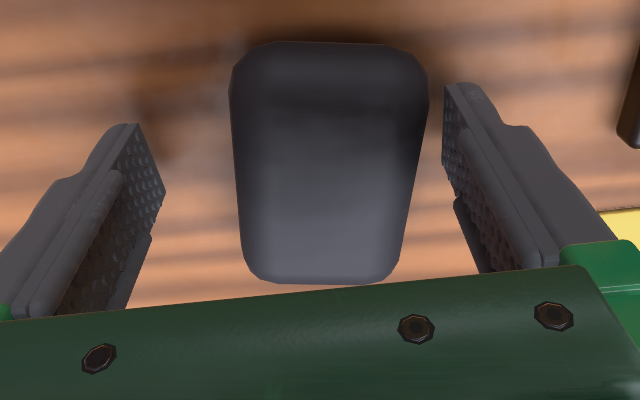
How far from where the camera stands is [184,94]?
0.153 metres

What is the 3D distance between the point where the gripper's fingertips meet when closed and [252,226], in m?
0.031

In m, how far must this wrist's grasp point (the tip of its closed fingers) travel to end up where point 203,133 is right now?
0.034

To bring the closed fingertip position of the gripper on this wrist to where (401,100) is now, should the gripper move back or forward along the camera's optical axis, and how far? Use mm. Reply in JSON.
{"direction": "back", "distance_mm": 27}

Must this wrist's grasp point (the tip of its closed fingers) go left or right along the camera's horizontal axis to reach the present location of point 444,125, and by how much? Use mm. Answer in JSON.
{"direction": "right", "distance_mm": 47}

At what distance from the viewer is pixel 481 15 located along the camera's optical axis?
0.139m

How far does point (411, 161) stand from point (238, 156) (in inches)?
2.05

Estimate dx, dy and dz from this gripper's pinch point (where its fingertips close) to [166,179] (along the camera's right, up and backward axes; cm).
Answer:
(-4.9, -1.1, -2.1)

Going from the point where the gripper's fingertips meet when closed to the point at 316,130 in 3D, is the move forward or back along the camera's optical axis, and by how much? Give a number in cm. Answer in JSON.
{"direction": "back", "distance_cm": 2.4}

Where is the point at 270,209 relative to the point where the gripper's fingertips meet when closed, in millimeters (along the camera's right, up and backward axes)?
(-7, -22, 7)

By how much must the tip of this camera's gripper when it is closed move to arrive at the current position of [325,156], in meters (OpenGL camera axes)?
(0.010, -0.007, 0.019)

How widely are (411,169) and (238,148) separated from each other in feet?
0.173

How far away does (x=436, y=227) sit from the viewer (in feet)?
0.623

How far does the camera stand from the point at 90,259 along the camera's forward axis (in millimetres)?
110

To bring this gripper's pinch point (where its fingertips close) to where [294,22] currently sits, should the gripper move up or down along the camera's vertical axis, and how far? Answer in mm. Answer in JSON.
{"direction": "up", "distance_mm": 34}

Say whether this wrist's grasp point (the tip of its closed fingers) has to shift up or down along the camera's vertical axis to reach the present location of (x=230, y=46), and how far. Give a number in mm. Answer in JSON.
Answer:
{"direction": "up", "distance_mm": 28}

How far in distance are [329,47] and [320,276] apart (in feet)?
0.254

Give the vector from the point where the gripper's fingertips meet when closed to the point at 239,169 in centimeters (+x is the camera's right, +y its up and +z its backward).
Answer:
(-1.7, -1.0, 0.9)

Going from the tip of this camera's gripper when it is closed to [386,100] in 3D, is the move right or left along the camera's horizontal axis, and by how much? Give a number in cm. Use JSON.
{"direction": "right", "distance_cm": 2.6}

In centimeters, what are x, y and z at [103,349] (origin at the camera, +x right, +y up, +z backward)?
(-3.0, -2.1, -6.4)
